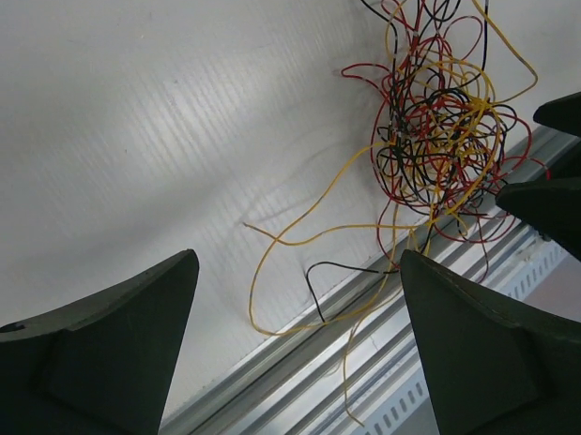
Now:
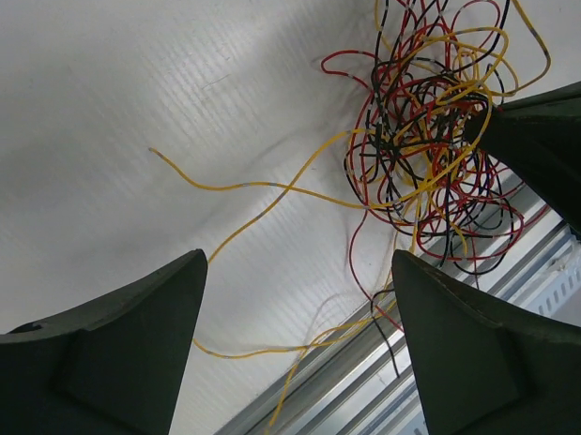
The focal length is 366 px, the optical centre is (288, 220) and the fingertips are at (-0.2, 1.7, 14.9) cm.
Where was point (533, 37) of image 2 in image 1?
[520, 62]
